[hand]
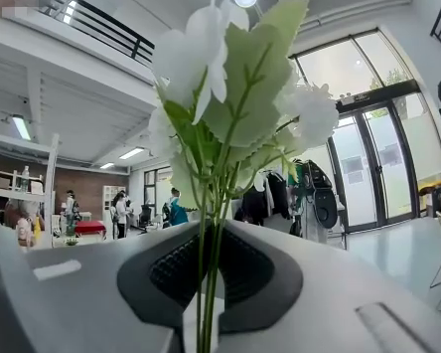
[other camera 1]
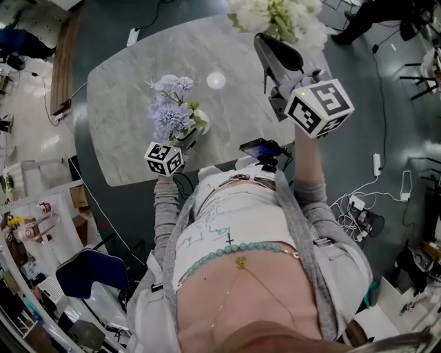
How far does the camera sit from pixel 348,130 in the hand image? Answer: 2.42 m.
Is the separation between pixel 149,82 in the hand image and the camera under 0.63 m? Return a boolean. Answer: False
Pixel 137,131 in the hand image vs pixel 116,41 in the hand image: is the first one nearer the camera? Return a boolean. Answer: False
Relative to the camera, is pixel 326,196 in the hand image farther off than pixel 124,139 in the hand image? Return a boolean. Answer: False
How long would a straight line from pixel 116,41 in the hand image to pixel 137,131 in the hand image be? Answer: 1.64 m.
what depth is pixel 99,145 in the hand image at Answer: 3.33 m.
